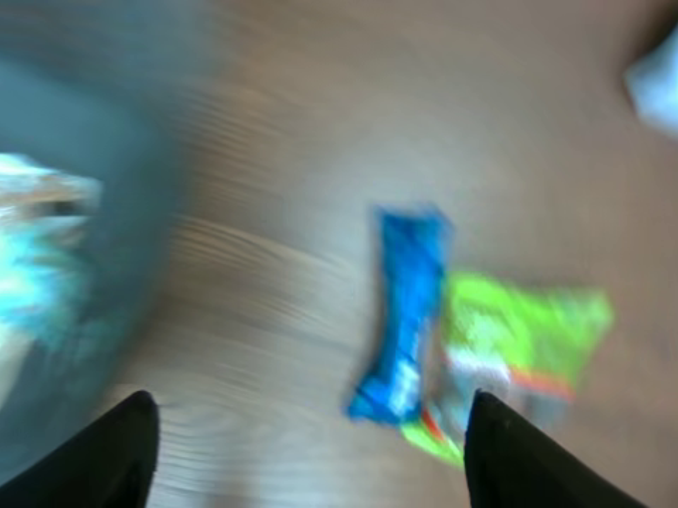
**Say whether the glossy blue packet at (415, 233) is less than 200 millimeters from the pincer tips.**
No

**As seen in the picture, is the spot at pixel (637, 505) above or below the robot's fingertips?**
Below

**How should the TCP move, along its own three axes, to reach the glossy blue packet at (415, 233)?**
Right: 91 millimeters, down: 84 millimeters and forward: 289 millimeters

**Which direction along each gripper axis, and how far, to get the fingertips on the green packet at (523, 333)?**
Right: 183 millimeters, down: 161 millimeters and forward: 251 millimeters

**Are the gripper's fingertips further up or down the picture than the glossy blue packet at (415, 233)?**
Down

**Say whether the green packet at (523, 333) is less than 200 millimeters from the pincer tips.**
No

